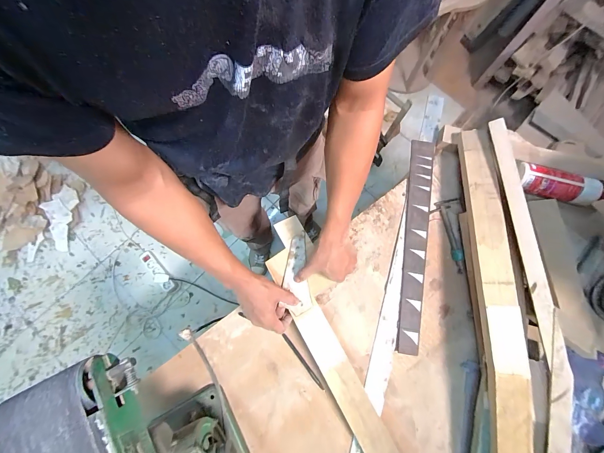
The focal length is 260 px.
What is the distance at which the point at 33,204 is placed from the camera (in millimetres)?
1260

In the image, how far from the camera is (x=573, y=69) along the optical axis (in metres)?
1.243

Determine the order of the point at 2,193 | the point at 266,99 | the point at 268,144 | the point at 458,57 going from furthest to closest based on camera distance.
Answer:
the point at 458,57, the point at 2,193, the point at 268,144, the point at 266,99

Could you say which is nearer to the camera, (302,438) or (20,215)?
(302,438)

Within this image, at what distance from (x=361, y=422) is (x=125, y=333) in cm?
113.2

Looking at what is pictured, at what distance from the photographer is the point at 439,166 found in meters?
0.665

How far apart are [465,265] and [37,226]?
1.751m

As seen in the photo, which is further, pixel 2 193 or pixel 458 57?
pixel 458 57

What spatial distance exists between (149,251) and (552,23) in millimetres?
2027

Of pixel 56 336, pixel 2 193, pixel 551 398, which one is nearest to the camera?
pixel 551 398

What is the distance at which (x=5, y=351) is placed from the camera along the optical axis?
113.9cm

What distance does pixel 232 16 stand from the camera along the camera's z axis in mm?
186

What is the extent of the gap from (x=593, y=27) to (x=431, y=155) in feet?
3.315

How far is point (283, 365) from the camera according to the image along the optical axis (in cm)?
56.6

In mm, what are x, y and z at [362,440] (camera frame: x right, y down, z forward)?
(117, 409, 504)

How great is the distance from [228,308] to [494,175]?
1.132 m

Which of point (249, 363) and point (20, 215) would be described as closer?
point (249, 363)

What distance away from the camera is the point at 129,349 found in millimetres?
1164

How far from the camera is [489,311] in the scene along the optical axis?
0.503 metres

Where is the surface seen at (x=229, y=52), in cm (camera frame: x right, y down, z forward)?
(-5.9, -14.2, 21.4)

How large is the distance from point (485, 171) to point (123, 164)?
0.672 meters

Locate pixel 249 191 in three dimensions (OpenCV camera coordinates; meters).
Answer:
(-0.102, -0.069, 0.520)

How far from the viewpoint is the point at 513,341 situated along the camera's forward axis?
0.480m
